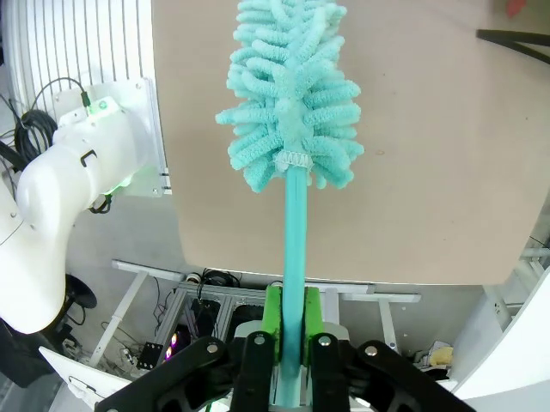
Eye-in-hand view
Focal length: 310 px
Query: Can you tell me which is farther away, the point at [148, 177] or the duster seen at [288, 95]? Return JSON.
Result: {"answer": "point at [148, 177]"}
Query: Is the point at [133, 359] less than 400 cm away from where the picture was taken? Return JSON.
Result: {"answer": true}
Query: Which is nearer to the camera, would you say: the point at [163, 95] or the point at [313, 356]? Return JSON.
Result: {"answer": "point at [313, 356]"}
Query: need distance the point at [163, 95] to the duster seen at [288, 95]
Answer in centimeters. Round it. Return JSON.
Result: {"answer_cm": 30}
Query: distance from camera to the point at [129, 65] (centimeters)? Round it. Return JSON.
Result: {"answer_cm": 47}
